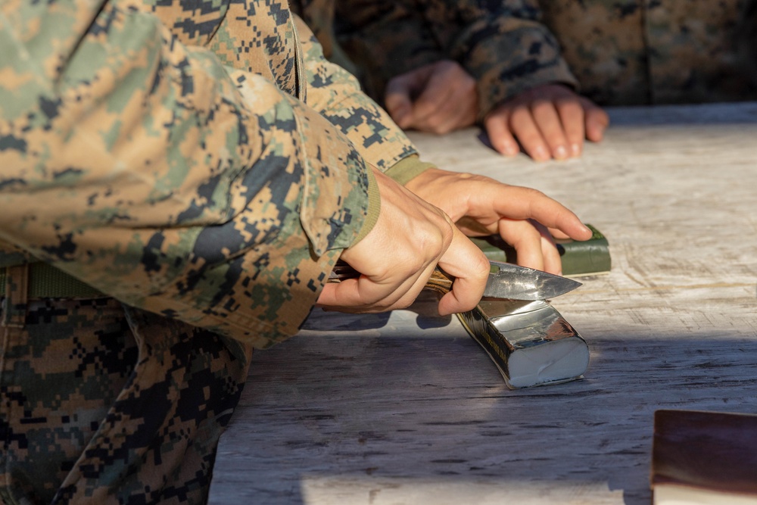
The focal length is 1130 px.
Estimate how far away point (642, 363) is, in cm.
92.2
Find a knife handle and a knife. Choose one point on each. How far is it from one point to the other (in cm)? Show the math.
Knife handle: at (431, 284), depth ≈ 96.0 cm
Knife: at (494, 285), depth ≈ 95.5 cm
Gap across the image ≈ 5.3 cm
Depth gap = 96.0 - 95.5 = 0.5 cm
Straight-line distance = √(gap across the image² + depth gap²) = √(5.3² + 0.5²) = 5.3 cm
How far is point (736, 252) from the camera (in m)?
1.09
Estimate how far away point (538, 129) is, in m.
1.37
